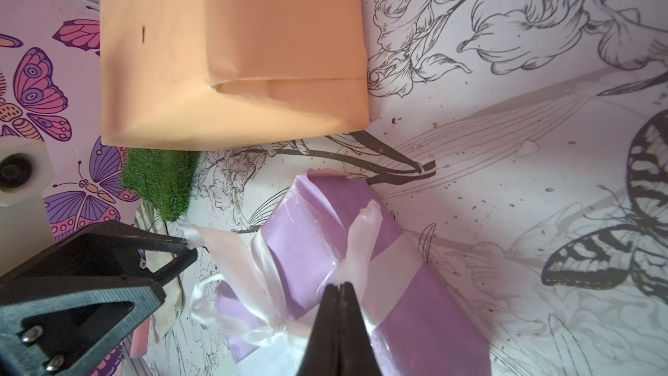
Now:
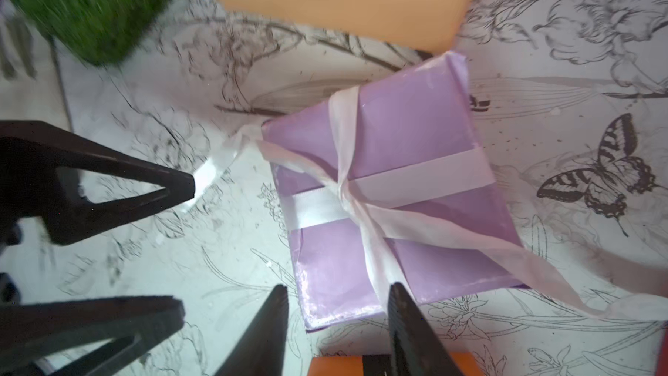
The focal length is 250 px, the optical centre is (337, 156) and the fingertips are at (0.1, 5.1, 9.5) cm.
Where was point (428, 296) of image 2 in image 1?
out of view
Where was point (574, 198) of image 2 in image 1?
[612, 282]
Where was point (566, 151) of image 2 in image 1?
[568, 204]
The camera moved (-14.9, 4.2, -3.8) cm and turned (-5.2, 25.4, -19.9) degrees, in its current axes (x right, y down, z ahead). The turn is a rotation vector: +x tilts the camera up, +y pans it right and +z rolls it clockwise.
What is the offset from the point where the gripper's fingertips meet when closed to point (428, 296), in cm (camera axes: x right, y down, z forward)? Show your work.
Match in image 1: out of view, so can't triangulate
Estimated depth ≈ 14.5 cm
Right of the camera ≈ 5.3 cm
Down from the camera ≈ 7.6 cm
From the fingertips = (right, down, depth) - fingertips = (5.3, 7.6, 14.5) - (0.1, 5.1, 9.5) = (5.2, 2.5, 5.0) cm
Between the fingers? no
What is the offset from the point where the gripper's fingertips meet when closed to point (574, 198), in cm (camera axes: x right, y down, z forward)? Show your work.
Match in image 1: (612, 282)
Lens distortion: small
Without the rotation = (612, 282) rotated by (5.2, -25.4, 19.9) degrees = (400, 274)
Shift in x = 400 - 574 = -174 px
Pixels from centre = 400 - 337 = 63 px
Depth = (focal length * move right - pixels from centre * move ahead) / shift = (250 * (-14.9) - 63 * (-3.8)) / (-174) = (-3725 - (-239.4)) / (-174) = -3485.6 / (-174) = 20.0 cm
Right of the camera ≈ 19.1 cm
Down from the camera ≈ 3.2 cm
From the fingertips = (right, down, depth) - fingertips = (19.1, 3.2, 20.0) - (0.1, 5.1, 9.5) = (19.0, -1.9, 10.5) cm
Between the fingers? no
